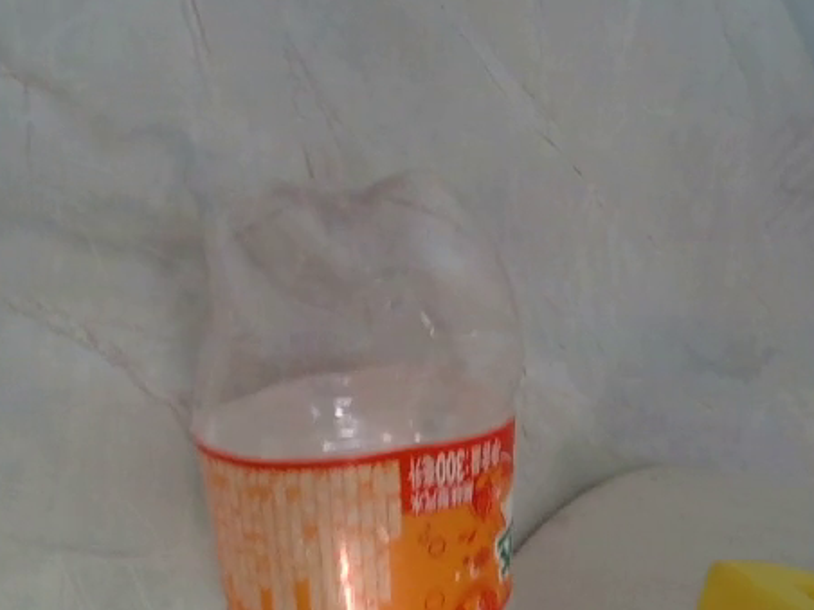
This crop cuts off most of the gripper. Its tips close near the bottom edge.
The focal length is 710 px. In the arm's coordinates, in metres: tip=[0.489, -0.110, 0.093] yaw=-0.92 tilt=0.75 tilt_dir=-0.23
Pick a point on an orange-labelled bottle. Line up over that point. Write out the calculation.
Orange-labelled bottle: pixel (355, 555)
Spot straight below the gripper: (148, 498)
Error right in the picture ≈ 0.018 m
Error up in the picture ≈ -0.004 m
Picture right, in the arm's axes = (cos(yaw), sin(yaw)) = (cos(-0.92), sin(-0.92)) = (0.606, -0.796)
Picture up, in the arm's axes = (-sin(yaw), cos(yaw)) = (0.796, 0.606)
Move = error right × picture right + error up × picture up = 0.018 × (0.606, -0.796) + (-0.004) × (0.796, 0.606) = (0.008, -0.017) m
Goal = tip + move = (0.489, -0.110) + (0.008, -0.017) = (0.497, -0.127) m
Distance to move = √(0.008² + (-0.017)²) = 0.019 m
Already lined up (within 0.02 m)? 0.019 < 0.02, so yes
